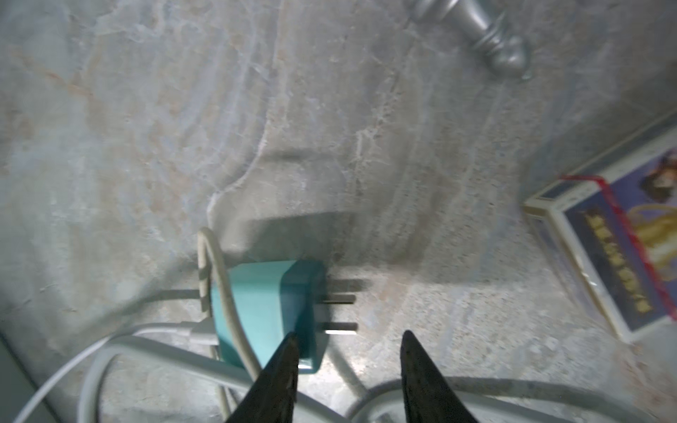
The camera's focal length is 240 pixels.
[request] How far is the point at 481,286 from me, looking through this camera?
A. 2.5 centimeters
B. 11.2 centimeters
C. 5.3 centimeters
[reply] B.
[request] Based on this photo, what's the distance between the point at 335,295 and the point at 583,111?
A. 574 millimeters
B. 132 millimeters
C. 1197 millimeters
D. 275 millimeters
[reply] B.
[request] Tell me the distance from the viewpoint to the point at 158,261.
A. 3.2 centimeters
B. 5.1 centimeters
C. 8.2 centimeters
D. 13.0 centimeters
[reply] D.
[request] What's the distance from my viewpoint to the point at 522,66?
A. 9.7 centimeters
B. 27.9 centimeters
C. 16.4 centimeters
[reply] A.
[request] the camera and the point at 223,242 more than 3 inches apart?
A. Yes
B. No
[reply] A.
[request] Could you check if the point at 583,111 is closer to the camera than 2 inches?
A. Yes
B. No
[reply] B.
